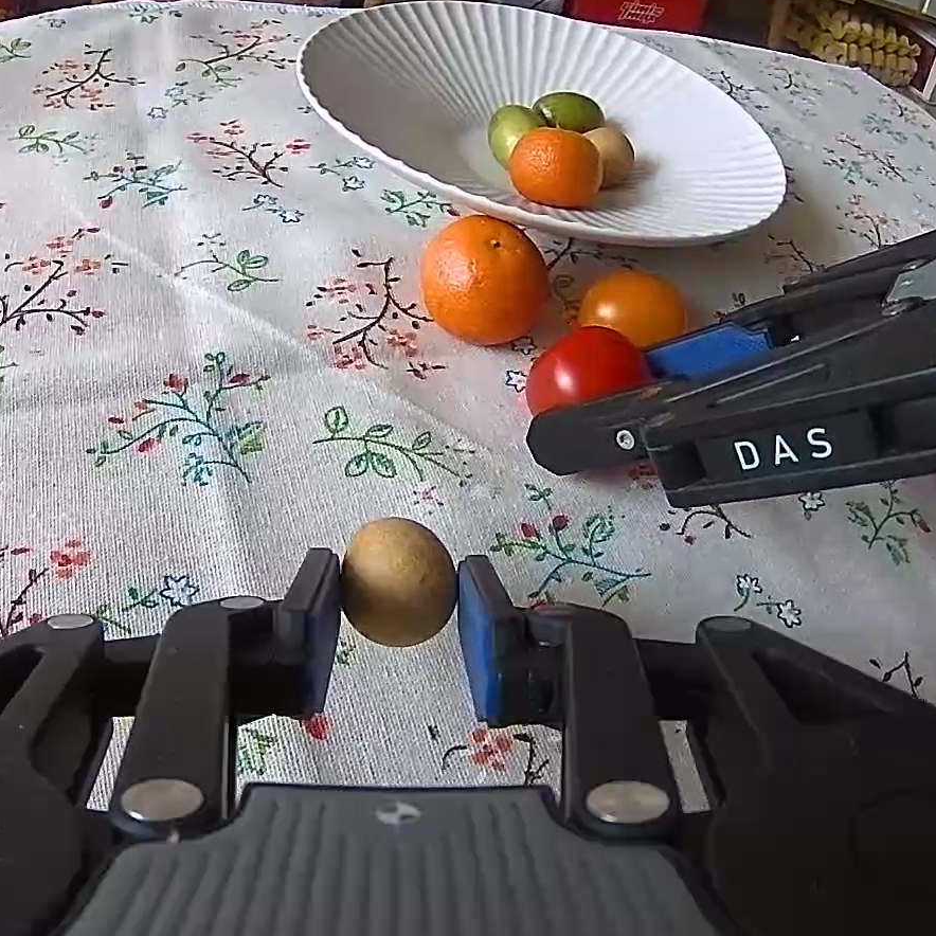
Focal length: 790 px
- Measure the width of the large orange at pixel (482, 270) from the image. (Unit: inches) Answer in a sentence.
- From the image, the width of the large orange at pixel (482, 270) is estimated at 1.6in.
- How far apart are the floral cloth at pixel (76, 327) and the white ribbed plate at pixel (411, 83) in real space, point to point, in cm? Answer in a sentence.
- The straight-line distance between the floral cloth at pixel (76, 327) and the white ribbed plate at pixel (411, 83) is 18.9cm.
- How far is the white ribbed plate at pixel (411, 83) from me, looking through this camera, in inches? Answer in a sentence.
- The camera is separated from the white ribbed plate at pixel (411, 83) by 13.3in.
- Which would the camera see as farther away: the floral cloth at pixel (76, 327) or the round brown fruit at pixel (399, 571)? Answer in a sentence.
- Of the two, the floral cloth at pixel (76, 327) and the round brown fruit at pixel (399, 571), the farther is the floral cloth.
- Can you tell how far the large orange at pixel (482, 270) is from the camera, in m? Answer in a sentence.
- Seen from the camera, the large orange at pixel (482, 270) lies at a depth of 0.238m.
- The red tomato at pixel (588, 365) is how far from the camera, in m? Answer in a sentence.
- Measured from the camera, the red tomato at pixel (588, 365) is 0.217m away.
